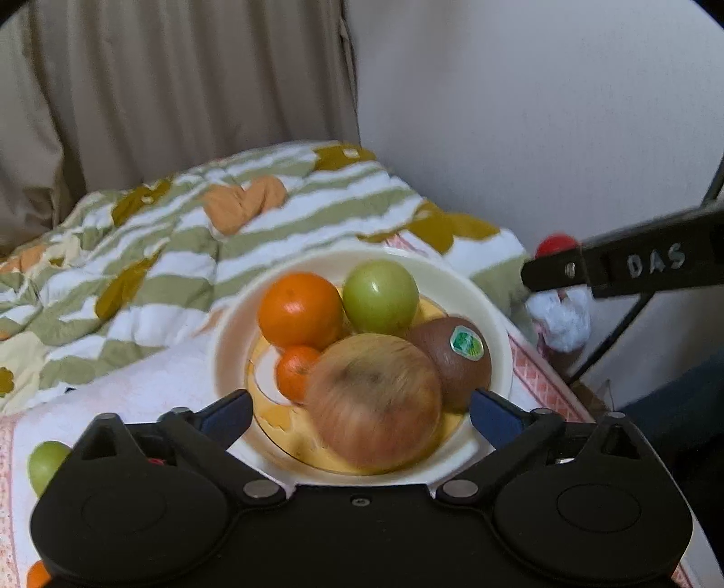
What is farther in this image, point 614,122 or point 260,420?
point 614,122

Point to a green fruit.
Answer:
(380, 296)

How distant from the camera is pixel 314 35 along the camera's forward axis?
36.18 inches

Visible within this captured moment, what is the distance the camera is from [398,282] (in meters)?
0.230

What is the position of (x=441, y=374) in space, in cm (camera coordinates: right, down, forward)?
(4.6, 3.4, 19.1)

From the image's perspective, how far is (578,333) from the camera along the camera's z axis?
603 millimetres

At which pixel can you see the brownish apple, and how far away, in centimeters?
(376, 400), 15.1 centimeters

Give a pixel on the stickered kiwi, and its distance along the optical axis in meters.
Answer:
(455, 355), 0.192 meters

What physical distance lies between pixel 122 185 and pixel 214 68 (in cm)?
55.9

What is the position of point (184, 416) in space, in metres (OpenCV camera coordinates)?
(-0.059, 0.033, 0.098)

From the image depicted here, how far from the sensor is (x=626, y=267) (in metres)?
0.086

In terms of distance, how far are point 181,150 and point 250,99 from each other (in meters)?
0.325

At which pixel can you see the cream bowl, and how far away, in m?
(491, 335), 0.222 m

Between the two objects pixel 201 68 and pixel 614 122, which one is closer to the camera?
pixel 614 122

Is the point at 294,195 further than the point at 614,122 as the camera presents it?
Yes

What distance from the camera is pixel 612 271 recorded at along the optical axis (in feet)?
0.303

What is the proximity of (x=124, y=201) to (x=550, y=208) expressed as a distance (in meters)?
1.195

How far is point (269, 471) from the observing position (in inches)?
6.17

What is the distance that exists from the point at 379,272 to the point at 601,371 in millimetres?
692

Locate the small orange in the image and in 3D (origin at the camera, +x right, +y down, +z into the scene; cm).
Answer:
(294, 372), at (-4.1, 3.4, 20.0)

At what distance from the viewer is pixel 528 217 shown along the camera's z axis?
0.683m

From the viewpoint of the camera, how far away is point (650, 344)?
0.492 metres
